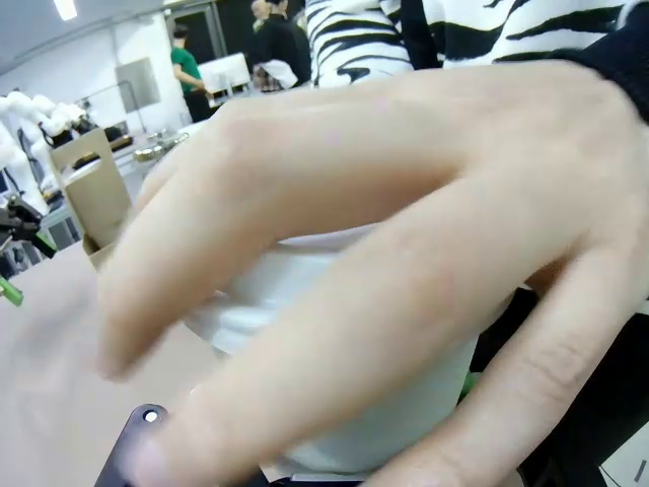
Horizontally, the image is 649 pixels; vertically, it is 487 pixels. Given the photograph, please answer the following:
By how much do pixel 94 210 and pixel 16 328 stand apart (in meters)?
0.269

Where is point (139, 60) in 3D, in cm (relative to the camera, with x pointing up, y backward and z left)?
(295.8, -465.9, 285.6)

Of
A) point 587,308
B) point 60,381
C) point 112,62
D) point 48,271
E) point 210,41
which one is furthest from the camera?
point 210,41

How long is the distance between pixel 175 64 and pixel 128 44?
208.2 cm

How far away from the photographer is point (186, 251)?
0.067m

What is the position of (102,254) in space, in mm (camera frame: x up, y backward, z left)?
(-2, -388, 266)

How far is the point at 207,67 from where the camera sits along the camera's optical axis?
13.219 feet

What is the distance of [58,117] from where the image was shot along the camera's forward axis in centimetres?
156.5

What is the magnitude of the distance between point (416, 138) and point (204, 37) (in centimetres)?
646.9

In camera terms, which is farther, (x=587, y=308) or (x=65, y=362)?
(x=65, y=362)

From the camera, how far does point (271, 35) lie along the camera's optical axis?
2.394 meters

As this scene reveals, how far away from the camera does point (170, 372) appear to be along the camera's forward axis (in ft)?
1.069

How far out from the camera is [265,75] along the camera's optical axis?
273.9cm

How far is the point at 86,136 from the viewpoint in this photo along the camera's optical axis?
0.401 m

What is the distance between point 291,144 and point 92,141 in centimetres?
47.1

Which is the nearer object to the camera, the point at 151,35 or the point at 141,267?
the point at 141,267

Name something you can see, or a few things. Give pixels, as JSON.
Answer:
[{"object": "cup", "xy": [406, 406]}]

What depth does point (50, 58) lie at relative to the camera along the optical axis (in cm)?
375.8
